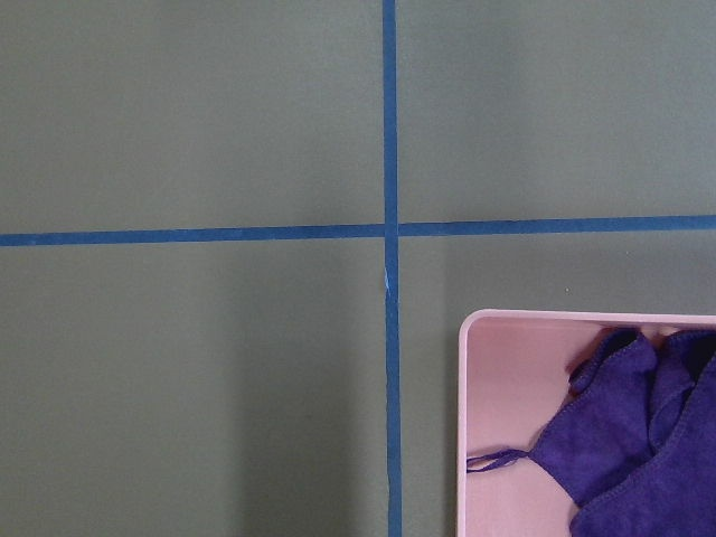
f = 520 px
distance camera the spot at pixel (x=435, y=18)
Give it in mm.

400mm

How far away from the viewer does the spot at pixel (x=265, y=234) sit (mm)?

402mm

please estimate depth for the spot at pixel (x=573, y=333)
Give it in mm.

370mm

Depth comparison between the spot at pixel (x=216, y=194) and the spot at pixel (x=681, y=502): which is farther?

the spot at pixel (x=216, y=194)

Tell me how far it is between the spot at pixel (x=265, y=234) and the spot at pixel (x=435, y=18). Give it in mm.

213mm

